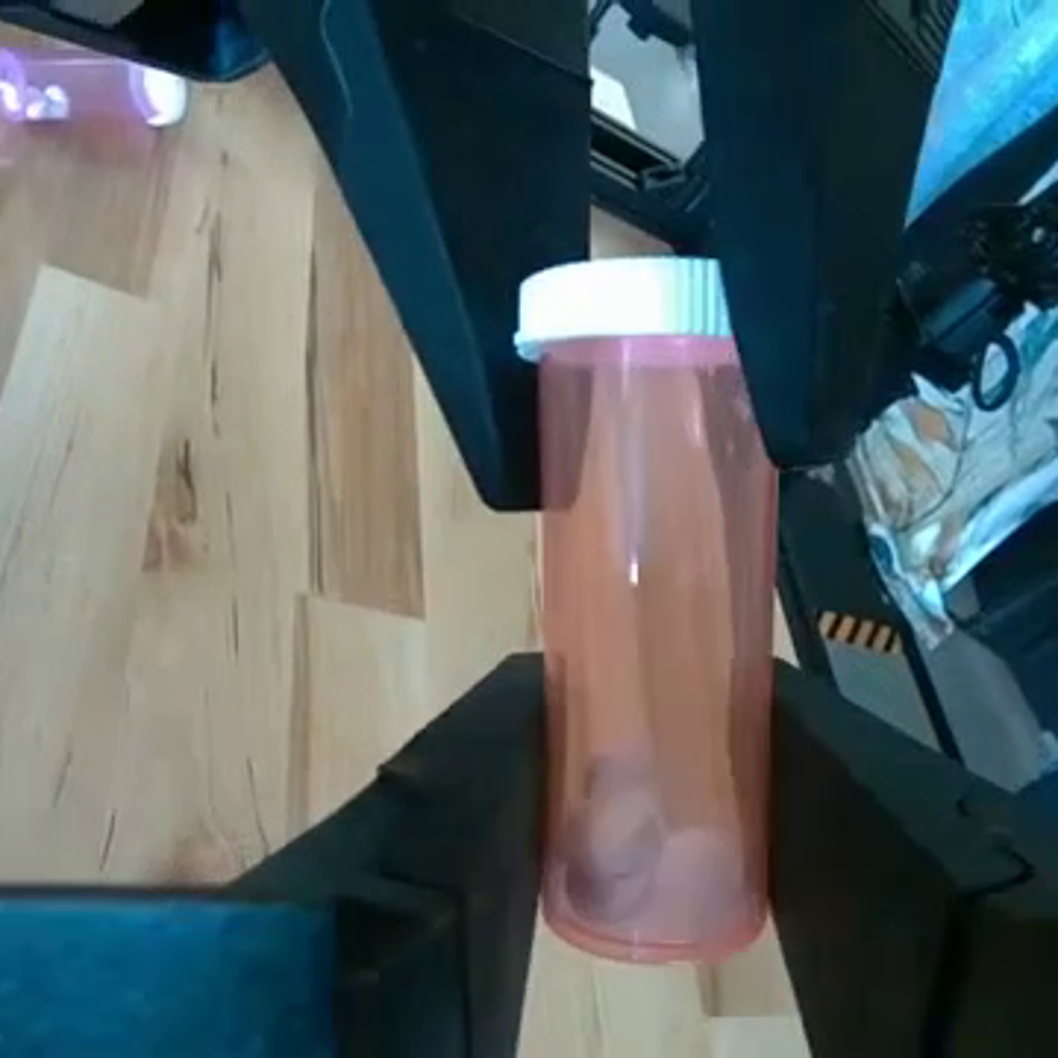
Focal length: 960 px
### Teleop here, how wide is the pink bottle at (656, 465) so I can set the jaws in metres? Number only.
0.022

### what length is the pink bottle at (656, 465)
(Unit: metres) Number only.
0.064

### Find the depth of the pink bottle at (656, 465). (Unit: metres) Number only.
0.087

